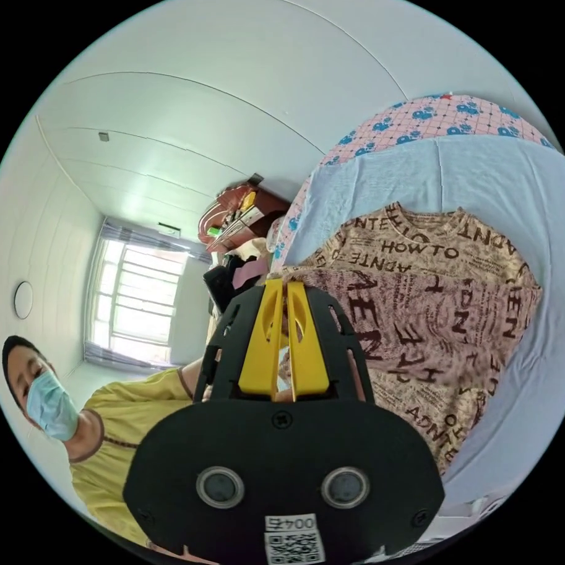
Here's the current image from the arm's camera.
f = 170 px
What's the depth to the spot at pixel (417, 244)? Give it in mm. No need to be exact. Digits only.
322
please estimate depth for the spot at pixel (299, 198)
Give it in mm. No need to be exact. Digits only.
818
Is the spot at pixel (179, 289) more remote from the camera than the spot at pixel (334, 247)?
yes
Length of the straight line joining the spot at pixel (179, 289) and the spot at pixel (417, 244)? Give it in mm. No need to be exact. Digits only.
3860
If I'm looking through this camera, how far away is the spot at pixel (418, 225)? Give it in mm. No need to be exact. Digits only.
325
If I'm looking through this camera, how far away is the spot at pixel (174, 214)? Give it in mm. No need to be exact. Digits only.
2096
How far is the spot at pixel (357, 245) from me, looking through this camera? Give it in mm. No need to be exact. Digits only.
465
